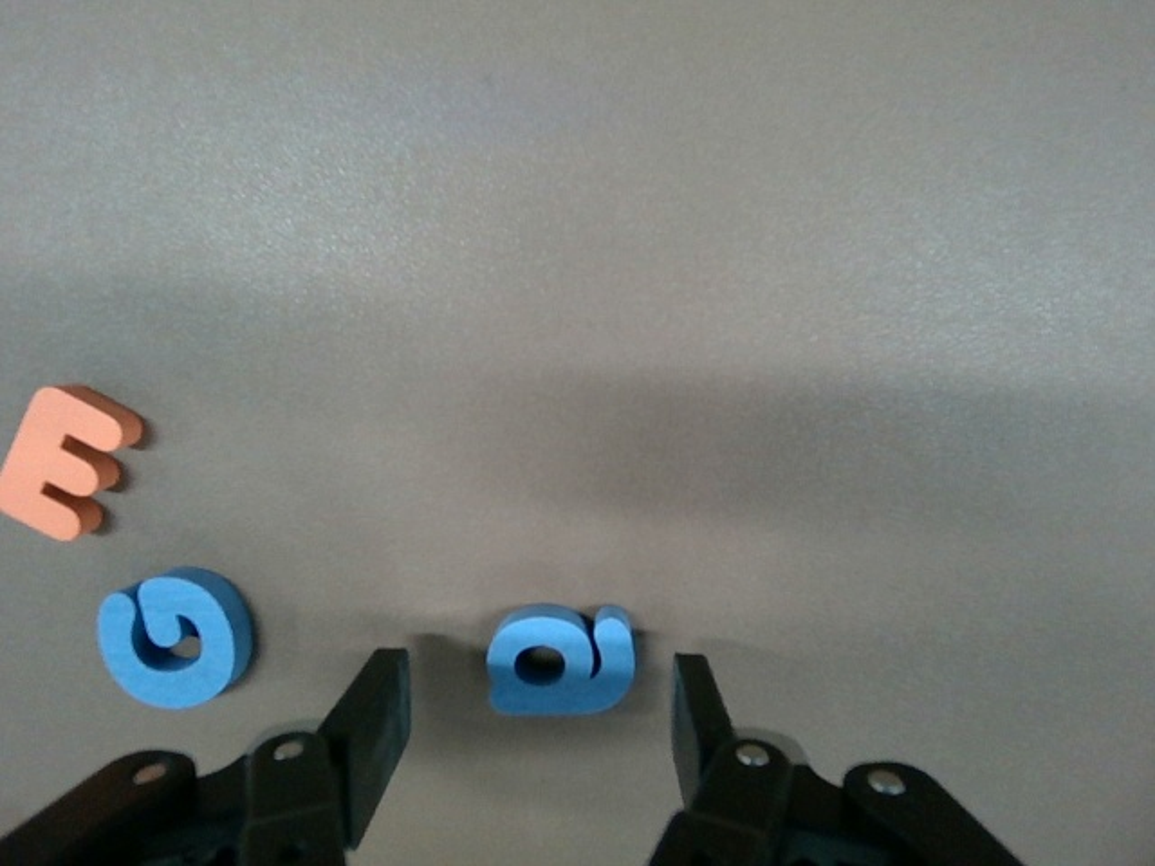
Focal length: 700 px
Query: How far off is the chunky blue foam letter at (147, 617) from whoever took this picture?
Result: 15.6 centimetres.
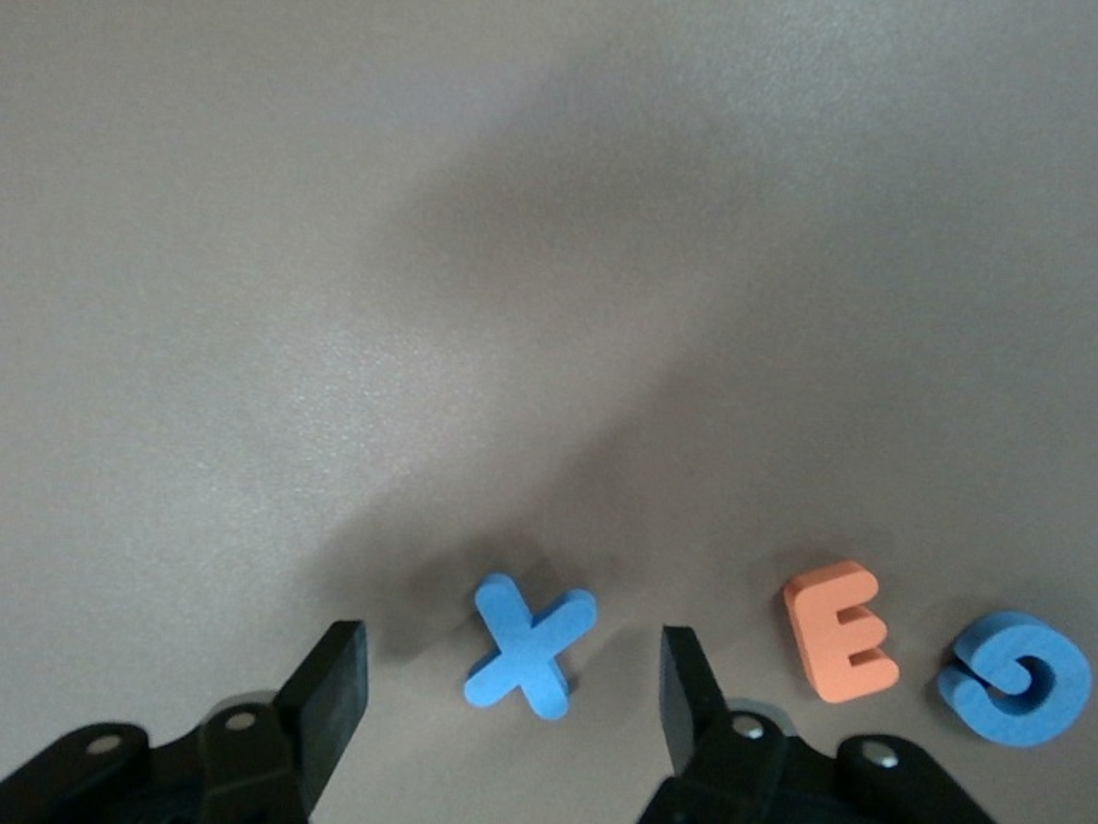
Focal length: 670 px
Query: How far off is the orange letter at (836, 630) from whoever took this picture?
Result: 16.0 centimetres.
